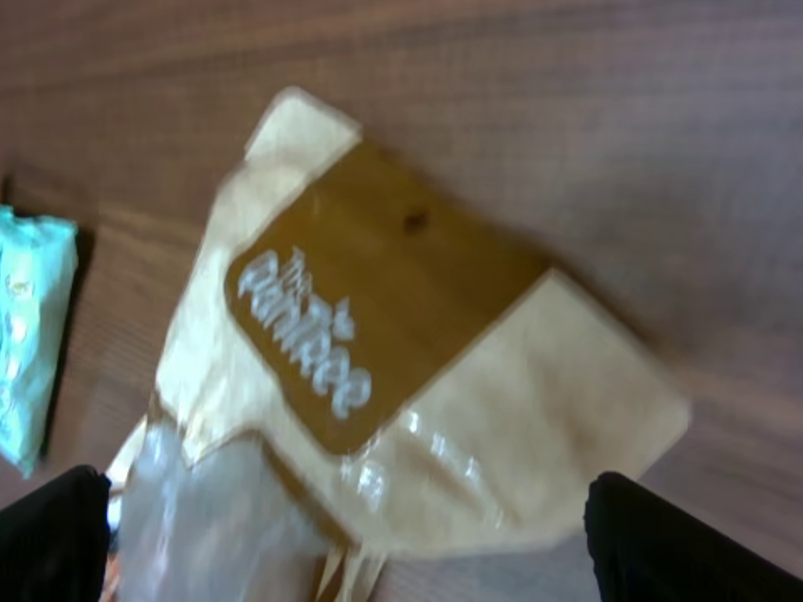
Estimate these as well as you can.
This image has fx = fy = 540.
### As seen from the camera, a string stretched from the gripper to the teal packet seen at (7,256) would run in which direction, right or left?
Left.

### Scanning the image from left to right, would you reach the teal packet seen at (7,256) after or before the gripper?
Before.

